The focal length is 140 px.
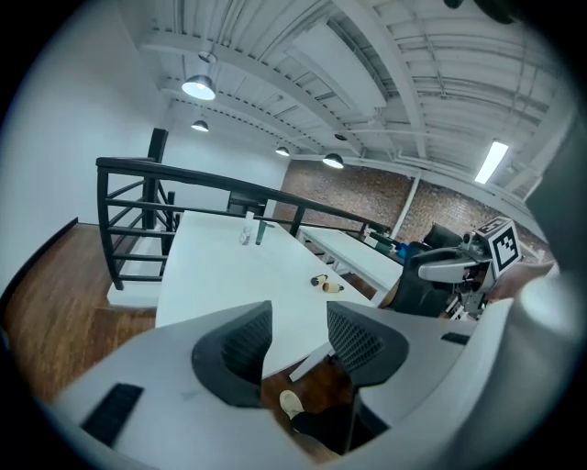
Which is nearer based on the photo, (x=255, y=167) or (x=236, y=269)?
(x=236, y=269)

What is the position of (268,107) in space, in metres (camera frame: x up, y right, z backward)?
(3.495, -0.798, -3.121)

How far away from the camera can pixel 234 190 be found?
0.817 m

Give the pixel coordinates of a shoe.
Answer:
(291, 402)

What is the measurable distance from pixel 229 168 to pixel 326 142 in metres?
3.902

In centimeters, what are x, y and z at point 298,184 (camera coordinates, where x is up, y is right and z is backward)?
(207.4, 9.5, -605.0)

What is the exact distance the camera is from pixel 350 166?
420.7 cm

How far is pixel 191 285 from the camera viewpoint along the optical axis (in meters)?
0.278

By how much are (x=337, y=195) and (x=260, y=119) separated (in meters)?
3.452

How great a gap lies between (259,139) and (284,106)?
269.5 centimetres

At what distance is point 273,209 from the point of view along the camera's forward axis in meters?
7.316

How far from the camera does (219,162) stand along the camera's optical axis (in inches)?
184.41

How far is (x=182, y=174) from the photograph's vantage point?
60.2 centimetres

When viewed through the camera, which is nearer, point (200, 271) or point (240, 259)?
point (200, 271)

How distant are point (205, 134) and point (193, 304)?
6116 mm

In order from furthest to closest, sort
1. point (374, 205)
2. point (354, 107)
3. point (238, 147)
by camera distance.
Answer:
1. point (238, 147)
2. point (374, 205)
3. point (354, 107)

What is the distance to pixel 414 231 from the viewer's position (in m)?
2.730

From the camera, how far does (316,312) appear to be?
344mm
